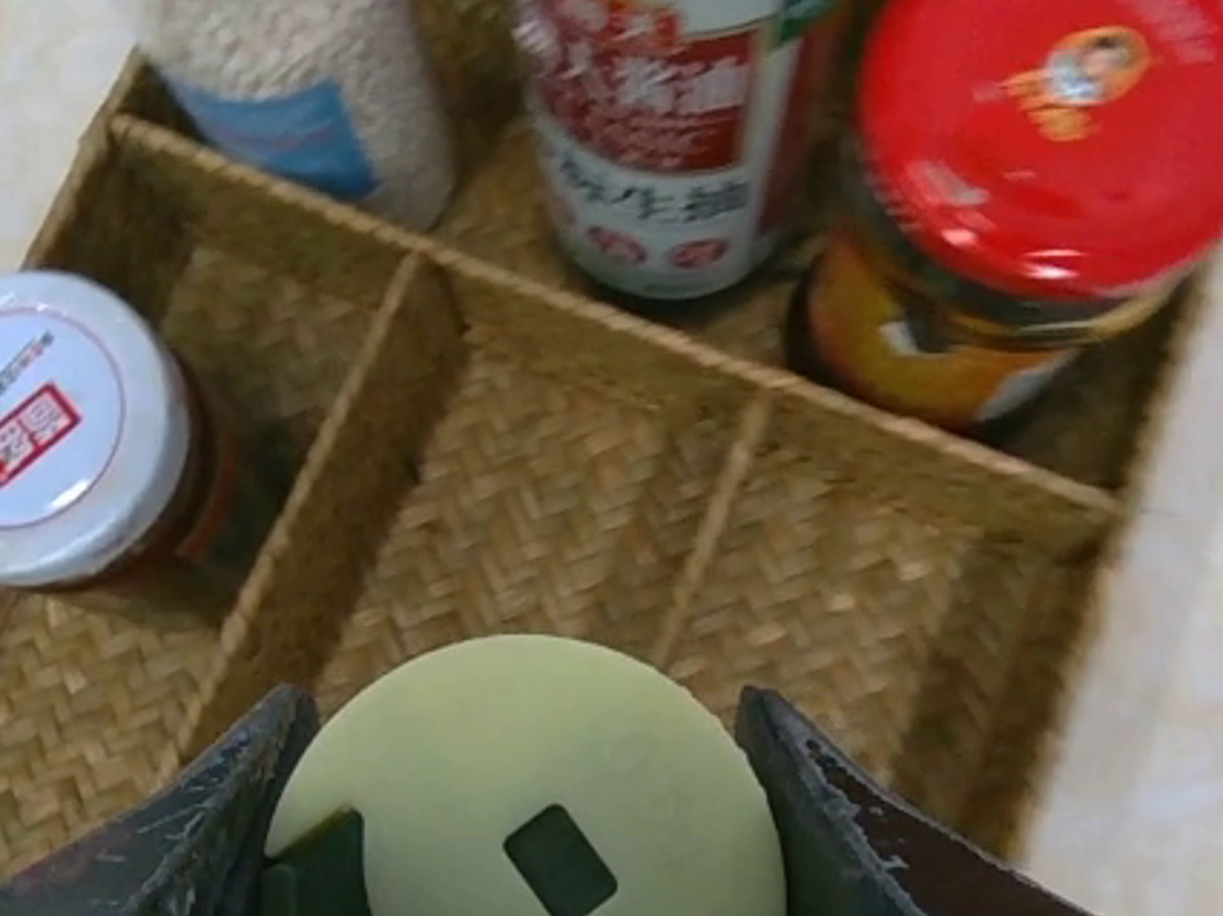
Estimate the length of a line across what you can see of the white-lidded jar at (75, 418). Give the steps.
Physical size ≈ 6.0 cm
Edges: (54, 588), (93, 284)
Apparent size = √((93 - 54)² + (588 - 284)²) = 306 px
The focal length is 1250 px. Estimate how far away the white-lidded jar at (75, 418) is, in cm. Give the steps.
Depth = focal length × physical size / apparent size = 1250 × 6.0 / 306 = 24.5 cm
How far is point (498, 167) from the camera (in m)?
0.35
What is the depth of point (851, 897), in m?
0.09
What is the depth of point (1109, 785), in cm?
31.0
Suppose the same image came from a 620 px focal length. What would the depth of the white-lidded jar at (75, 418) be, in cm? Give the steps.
Depth = focal length × physical size / apparent size = 620 × 6.0 / 306 = 12.2 cm
